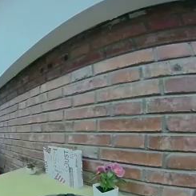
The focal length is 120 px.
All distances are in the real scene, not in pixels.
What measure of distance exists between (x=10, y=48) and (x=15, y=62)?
0.15 metres

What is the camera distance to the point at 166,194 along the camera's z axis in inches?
12.56

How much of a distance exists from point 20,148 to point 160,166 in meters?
0.92

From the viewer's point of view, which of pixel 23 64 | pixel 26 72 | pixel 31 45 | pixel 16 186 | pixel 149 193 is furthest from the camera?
pixel 26 72

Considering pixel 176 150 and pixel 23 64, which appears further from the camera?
pixel 23 64

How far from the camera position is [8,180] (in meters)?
0.42

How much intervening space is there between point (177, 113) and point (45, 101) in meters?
0.62

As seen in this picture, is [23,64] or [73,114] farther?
[23,64]

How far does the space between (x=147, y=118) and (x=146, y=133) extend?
0.05 m

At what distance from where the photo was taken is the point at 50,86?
2.139 feet

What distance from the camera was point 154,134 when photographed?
38.9 centimetres

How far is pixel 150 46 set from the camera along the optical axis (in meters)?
0.44

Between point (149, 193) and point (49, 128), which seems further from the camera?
point (49, 128)

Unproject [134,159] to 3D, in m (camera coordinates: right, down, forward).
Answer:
(0.141, 0.209, 0.397)

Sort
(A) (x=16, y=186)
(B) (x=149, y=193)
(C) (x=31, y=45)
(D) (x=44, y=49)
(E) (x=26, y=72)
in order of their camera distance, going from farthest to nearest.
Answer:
(E) (x=26, y=72)
(D) (x=44, y=49)
(C) (x=31, y=45)
(A) (x=16, y=186)
(B) (x=149, y=193)

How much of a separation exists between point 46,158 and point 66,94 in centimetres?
35.6

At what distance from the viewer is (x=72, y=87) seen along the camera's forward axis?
0.57 m

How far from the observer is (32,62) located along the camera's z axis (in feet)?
2.27

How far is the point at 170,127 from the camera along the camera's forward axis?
37.1 centimetres

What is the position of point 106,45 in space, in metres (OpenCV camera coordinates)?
(0.040, -0.218, 0.521)

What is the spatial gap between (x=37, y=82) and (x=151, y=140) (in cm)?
68.8

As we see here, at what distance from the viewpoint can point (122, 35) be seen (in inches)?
19.50

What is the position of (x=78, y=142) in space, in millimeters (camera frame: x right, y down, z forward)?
(-87, 196, 517)
